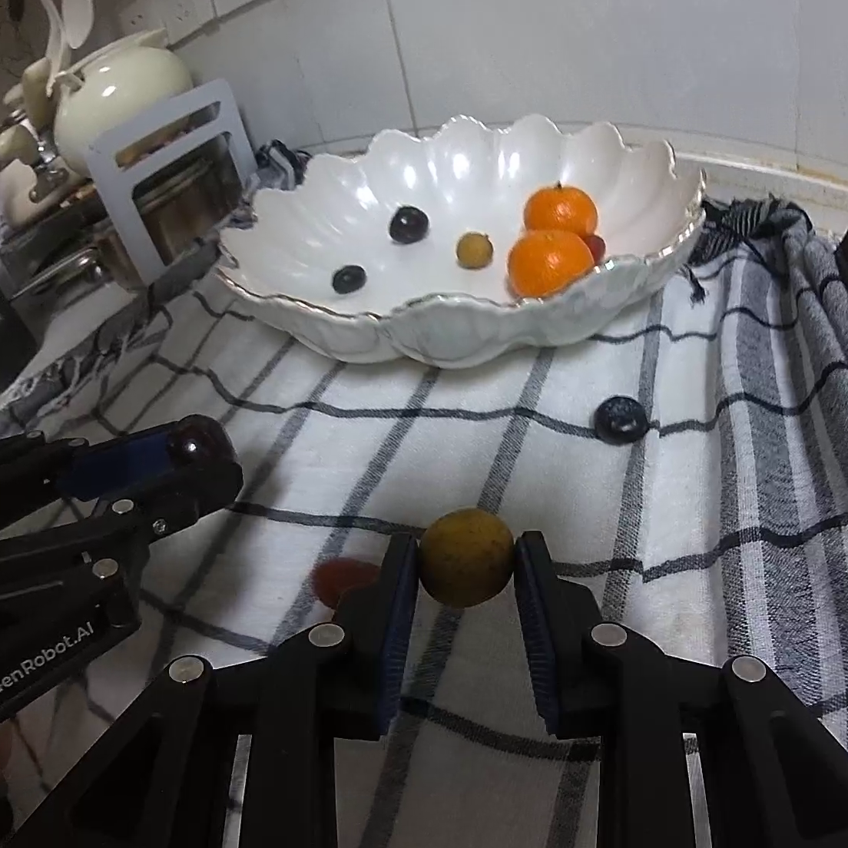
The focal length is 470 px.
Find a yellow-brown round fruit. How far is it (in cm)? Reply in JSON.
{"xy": [465, 546], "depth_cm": 11.2}
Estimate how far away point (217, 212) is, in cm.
41.1
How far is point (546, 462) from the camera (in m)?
0.186
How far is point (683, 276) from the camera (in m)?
0.259
